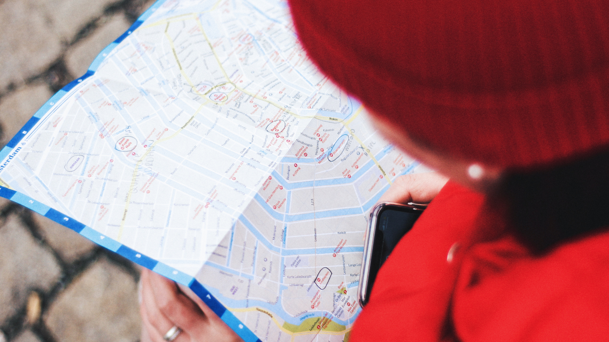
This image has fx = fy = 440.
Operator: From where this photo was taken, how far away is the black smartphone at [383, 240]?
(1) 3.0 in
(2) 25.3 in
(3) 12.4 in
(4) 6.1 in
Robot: (3) 12.4 in
